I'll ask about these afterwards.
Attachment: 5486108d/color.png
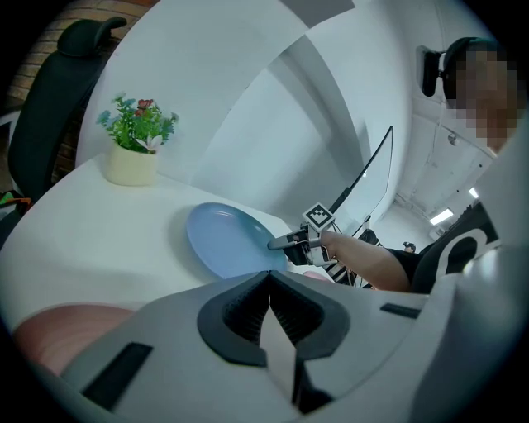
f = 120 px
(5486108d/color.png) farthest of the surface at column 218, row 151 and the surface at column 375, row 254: The surface at column 218, row 151.
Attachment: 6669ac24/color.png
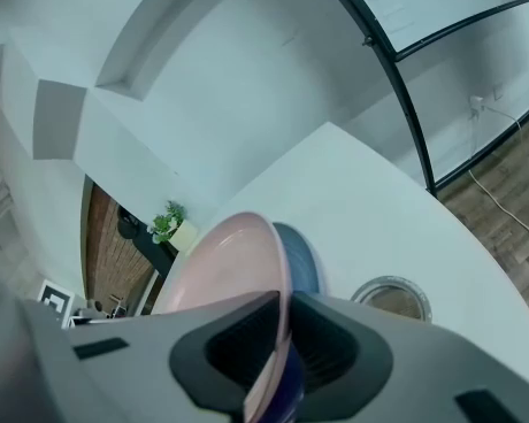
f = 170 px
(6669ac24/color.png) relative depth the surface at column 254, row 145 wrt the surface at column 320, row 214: 0.469 meters.
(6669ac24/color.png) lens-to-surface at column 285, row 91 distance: 0.572 meters.
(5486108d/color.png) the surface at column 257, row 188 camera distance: 0.738 meters.
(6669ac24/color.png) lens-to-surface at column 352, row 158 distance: 0.267 meters.
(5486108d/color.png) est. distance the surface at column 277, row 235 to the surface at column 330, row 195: 0.926 meters.
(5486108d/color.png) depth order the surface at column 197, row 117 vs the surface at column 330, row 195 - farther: The surface at column 330, row 195.
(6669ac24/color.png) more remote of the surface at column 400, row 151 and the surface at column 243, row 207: The surface at column 400, row 151.
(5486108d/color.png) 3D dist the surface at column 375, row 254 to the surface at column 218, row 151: 0.663 meters.
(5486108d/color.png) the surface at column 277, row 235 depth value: 0.501 meters.
